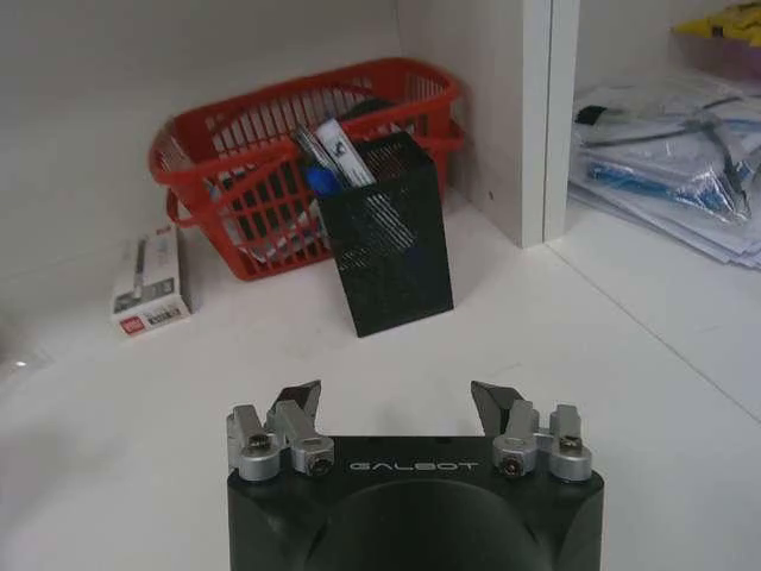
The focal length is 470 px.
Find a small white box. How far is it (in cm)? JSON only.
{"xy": [149, 280], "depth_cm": 40.1}
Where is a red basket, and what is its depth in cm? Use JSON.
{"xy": [262, 171], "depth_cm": 33.0}
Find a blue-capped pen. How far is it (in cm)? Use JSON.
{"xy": [319, 181], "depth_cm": 25.4}
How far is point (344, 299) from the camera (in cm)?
36.5
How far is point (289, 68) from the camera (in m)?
0.474
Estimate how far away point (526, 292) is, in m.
0.332
